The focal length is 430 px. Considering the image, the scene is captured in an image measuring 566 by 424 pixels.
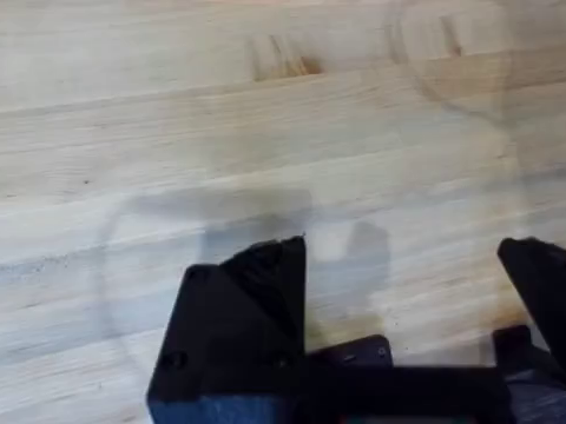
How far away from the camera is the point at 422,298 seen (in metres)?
0.47

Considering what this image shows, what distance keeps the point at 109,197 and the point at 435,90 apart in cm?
36.3

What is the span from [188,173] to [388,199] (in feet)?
0.70

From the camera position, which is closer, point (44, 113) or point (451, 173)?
point (44, 113)

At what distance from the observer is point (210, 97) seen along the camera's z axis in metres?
0.44

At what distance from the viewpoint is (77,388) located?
0.42 meters

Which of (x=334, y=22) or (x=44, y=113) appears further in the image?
(x=334, y=22)

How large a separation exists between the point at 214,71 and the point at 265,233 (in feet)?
0.57

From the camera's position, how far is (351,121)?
18.10 inches

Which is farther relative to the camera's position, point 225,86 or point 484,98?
point 484,98

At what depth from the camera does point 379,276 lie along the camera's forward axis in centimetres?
46.4

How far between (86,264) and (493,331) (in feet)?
1.46

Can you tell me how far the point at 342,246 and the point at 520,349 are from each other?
0.24m

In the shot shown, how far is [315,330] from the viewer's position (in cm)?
45.4

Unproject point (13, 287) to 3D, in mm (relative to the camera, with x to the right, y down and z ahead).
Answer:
(-250, 71, 412)

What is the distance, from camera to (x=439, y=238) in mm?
474

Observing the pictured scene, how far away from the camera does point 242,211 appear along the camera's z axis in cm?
44.3

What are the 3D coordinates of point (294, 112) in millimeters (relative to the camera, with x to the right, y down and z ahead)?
(12, -104, 448)

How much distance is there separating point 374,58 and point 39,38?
0.33 metres

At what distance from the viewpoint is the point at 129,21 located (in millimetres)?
428

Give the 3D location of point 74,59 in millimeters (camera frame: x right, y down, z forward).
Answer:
(-197, -145, 421)
